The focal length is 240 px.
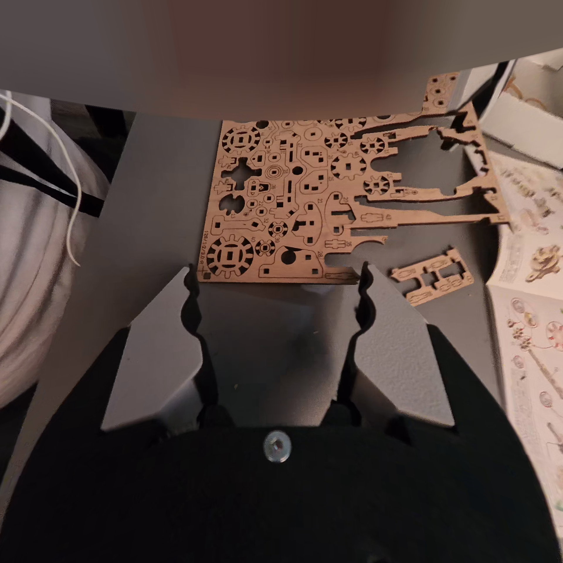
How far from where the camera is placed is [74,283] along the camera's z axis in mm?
137

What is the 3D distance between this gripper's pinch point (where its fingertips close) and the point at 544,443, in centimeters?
21.1

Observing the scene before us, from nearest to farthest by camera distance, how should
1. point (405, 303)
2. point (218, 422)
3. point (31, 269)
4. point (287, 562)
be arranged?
1. point (287, 562)
2. point (218, 422)
3. point (405, 303)
4. point (31, 269)

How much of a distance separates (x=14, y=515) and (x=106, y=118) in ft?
1.69

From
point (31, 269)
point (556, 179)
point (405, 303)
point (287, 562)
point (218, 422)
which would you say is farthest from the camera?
point (556, 179)

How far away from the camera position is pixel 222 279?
0.15m

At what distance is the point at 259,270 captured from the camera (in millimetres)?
146

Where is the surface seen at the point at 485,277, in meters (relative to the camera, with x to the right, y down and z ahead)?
(0.164, -0.003, 0.190)

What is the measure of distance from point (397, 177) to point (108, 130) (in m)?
0.49

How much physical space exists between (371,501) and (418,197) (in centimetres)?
15.6

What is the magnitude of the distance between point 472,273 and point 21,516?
0.25 metres

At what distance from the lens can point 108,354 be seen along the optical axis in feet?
0.25

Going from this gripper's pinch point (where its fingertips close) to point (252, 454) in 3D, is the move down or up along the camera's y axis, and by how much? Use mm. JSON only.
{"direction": "down", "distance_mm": 49}

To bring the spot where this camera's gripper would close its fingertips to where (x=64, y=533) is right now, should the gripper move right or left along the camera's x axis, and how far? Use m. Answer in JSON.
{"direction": "left", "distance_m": 0.037}

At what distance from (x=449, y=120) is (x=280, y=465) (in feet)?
1.10

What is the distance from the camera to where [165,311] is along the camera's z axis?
0.307 feet

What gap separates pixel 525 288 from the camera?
0.620 feet

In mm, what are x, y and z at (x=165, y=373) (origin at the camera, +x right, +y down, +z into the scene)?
(-34, 27, 70)

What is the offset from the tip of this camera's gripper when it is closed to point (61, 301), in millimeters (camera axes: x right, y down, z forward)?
(-143, 26, 2)

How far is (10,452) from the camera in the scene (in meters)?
0.21

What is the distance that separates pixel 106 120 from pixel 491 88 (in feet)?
1.65

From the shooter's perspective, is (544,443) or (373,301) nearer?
(373,301)

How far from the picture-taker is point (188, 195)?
0.548 feet

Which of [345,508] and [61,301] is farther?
[61,301]

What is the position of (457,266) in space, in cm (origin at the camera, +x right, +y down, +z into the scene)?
(14.1, -1.2, 18.9)

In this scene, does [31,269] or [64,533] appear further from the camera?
[31,269]

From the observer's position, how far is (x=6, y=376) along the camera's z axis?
150 millimetres
